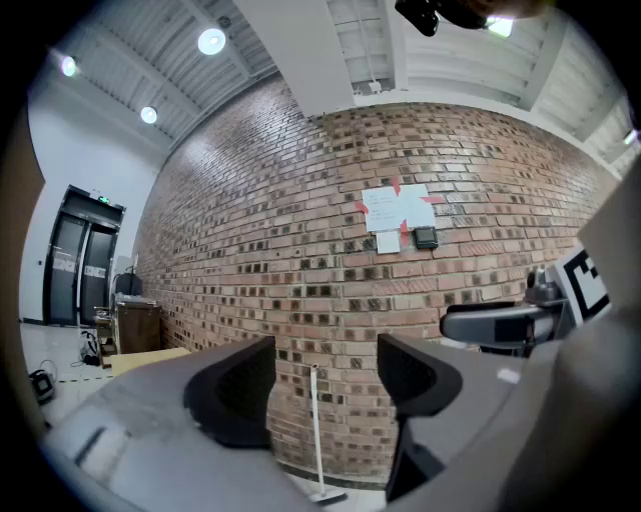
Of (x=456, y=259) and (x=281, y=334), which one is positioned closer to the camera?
(x=456, y=259)

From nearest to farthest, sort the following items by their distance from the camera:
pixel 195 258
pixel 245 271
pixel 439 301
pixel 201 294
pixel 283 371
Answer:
1. pixel 439 301
2. pixel 283 371
3. pixel 245 271
4. pixel 201 294
5. pixel 195 258

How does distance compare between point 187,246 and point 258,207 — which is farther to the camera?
point 187,246

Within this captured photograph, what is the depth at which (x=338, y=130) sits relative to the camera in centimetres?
77.4

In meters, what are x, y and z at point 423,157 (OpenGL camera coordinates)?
(0.489, 0.501, -0.584)

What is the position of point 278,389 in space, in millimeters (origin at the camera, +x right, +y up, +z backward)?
(-219, -639, -583)

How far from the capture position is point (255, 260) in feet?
2.49

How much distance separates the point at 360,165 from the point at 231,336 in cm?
115.1

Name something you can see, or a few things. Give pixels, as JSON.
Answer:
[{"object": "broom", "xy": [315, 431]}]

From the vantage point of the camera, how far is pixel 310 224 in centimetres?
69.6

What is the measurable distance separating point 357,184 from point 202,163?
1908 mm

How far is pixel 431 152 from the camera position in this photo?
22.59 inches

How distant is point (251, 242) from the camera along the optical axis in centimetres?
79.1

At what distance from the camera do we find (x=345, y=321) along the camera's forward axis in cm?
56.7

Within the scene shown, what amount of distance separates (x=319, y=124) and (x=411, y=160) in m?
0.68

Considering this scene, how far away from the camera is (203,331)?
803mm

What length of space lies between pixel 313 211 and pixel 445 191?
612mm

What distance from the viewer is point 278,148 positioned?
0.90m
